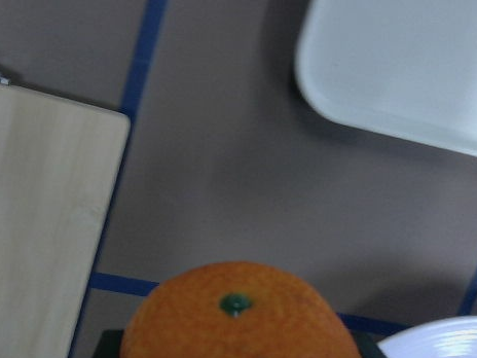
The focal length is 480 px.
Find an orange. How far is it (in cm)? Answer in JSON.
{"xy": [234, 345], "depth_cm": 11.5}
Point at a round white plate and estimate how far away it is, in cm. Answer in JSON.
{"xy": [467, 356], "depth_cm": 28.1}
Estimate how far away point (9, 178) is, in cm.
23.0
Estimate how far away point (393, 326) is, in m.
0.297
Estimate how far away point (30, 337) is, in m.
0.259
